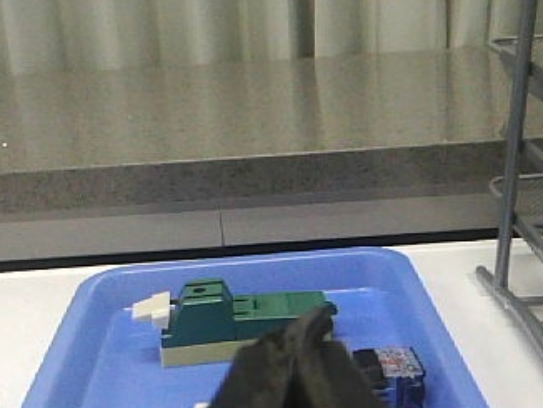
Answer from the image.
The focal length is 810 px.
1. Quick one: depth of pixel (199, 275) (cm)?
65.9 cm.
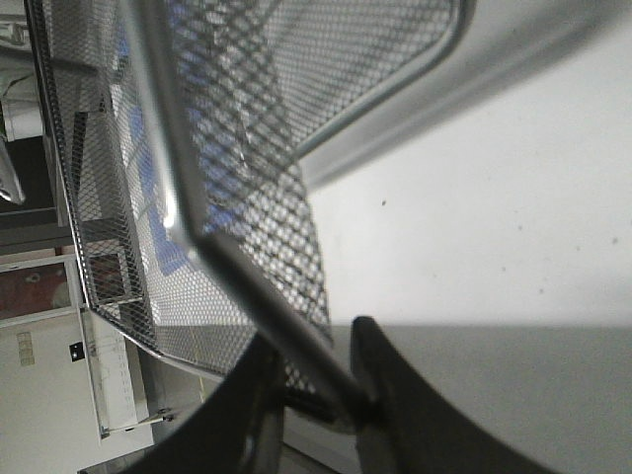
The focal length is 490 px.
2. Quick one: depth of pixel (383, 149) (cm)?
22.4 cm.
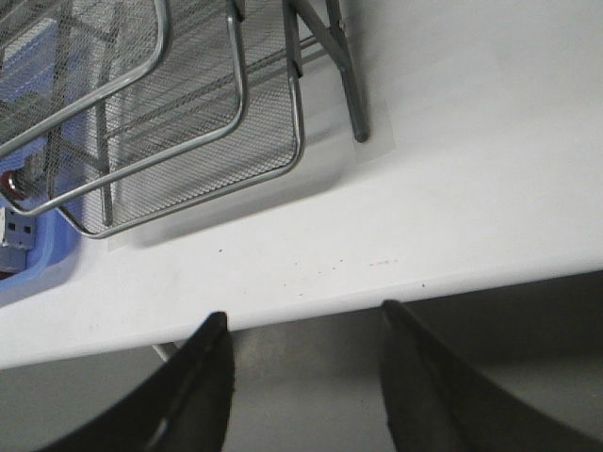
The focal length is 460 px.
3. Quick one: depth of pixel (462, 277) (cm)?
28.0 cm.
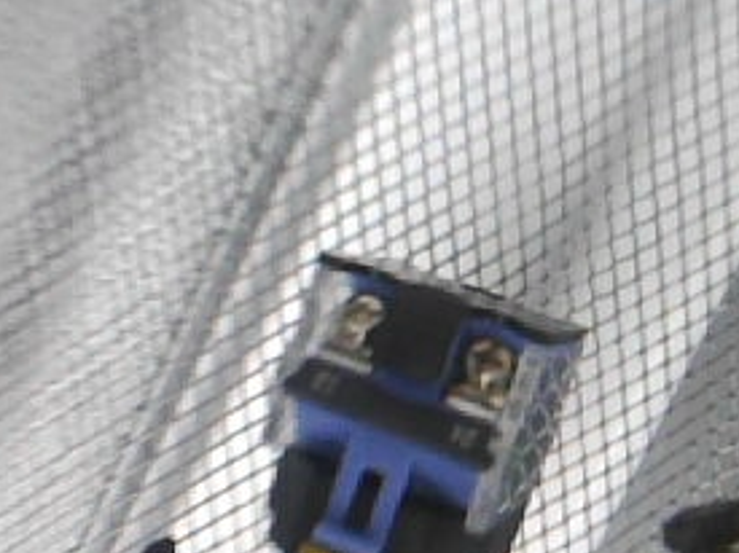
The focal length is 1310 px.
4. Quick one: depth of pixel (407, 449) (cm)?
16.3 cm.
